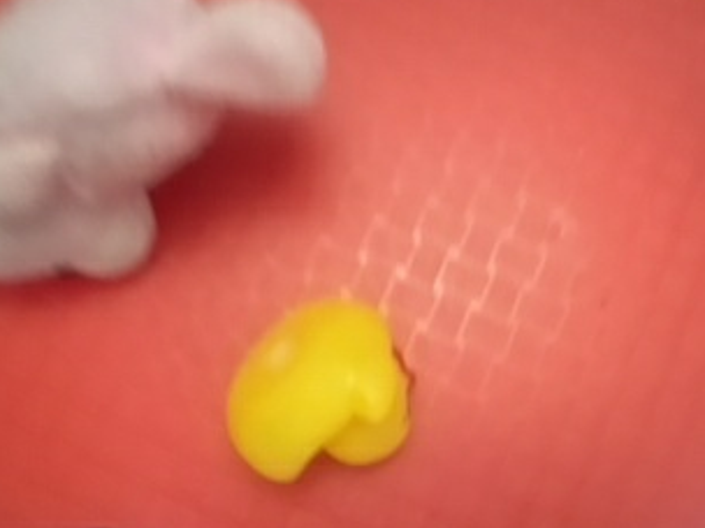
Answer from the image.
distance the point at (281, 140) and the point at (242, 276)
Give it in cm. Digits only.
2.9
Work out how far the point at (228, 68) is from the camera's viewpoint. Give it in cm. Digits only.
11.6
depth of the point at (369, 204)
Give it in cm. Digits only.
15.6
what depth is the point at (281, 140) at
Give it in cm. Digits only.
16.0
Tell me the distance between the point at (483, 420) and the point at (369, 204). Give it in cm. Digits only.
4.8
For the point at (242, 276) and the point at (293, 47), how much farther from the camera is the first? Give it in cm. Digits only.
3.7
